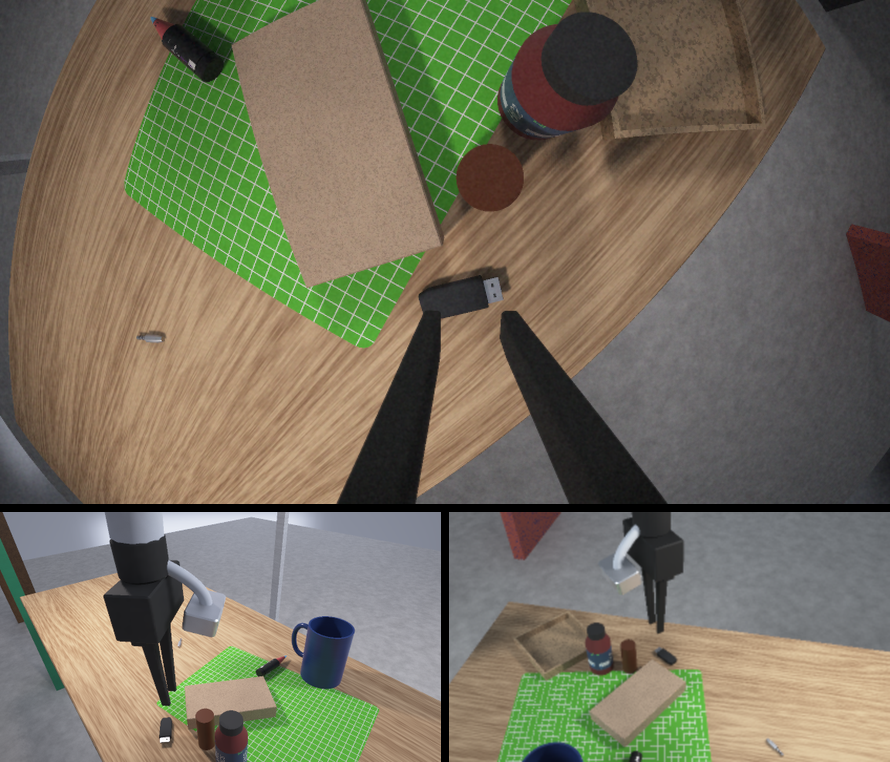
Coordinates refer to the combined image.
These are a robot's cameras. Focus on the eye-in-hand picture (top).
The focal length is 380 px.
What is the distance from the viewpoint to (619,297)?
21.6 cm

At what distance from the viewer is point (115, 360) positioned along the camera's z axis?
0.246m

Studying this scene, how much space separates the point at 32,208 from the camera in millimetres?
217

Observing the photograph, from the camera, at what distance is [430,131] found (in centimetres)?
19.8

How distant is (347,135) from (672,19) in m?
0.209

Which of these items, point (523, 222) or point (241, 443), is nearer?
point (523, 222)

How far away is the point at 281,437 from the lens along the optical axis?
0.819 ft

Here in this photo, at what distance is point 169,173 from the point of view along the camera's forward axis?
207mm

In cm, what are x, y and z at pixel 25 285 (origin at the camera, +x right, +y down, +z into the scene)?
(-49.0, 3.9, 23.8)

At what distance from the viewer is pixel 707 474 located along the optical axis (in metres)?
1.223

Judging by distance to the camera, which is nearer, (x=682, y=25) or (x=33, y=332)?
(x=682, y=25)

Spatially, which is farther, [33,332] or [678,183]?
[33,332]

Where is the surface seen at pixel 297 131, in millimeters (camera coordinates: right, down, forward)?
(-75, -62, 176)

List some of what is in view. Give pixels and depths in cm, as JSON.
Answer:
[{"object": "box", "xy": [334, 141], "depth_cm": 17.7}, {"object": "cylinder", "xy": [489, 178], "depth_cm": 14.3}, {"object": "bottle", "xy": [566, 76], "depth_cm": 10.2}, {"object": "marker", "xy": [189, 49], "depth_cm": 17.1}, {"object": "plug", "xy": [460, 297], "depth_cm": 20.8}, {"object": "tray", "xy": [684, 69], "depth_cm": 17.9}]

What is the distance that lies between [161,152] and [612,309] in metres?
0.320

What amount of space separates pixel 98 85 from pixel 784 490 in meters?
3.075

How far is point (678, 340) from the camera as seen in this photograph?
1.072 metres

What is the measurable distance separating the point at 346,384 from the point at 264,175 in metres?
0.144
